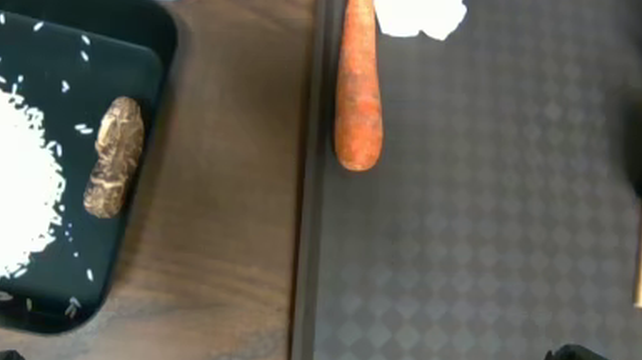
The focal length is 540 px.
Query: What distance separates the surface at 484,320 from the camera? [centimetres] Roughly is fine. Spell it out.
Result: thirty-three centimetres
Query: how far away is the surface at 125,319 from the camera in this shot
[centimetres] Roughly is fine. Spell it out.
Result: twenty-nine centimetres
Query: How far apart, point to point, are the surface at 205,102 and the surface at 217,75? [centimetres] Roughly is fine. Spell it out.
Result: two centimetres
Query: At what distance from the camera does the surface at 205,102 appear? [centimetres] Roughly is fine. Spell it out.
Result: thirty-three centimetres
Query: Guess how far the surface at 144,274 is from the lens. [centimetres] Roughly is fine. Spell it out.
Result: thirty centimetres
Query: Depth estimate for the surface at 217,75, please. [centimetres] Roughly is fine. Spell it out.
Result: thirty-four centimetres
Query: what's the real distance the surface at 125,319 to the surface at 577,19
[centimetres] Roughly is fine. Spell it out.
Result: thirty-eight centimetres
